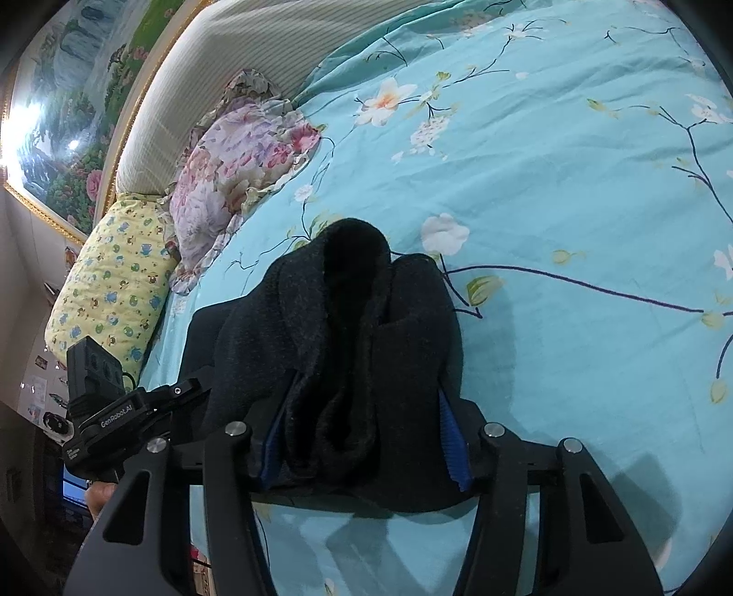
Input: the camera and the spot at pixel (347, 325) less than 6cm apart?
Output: no
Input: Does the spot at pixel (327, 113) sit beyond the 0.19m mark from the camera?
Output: yes
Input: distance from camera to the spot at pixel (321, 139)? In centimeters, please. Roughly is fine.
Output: roughly 39cm
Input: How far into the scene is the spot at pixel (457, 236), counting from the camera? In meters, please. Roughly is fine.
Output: roughly 0.14m
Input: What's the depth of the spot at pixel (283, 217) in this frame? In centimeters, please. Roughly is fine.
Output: roughly 34cm
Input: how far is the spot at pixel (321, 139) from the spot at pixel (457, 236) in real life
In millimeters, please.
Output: roughly 349mm
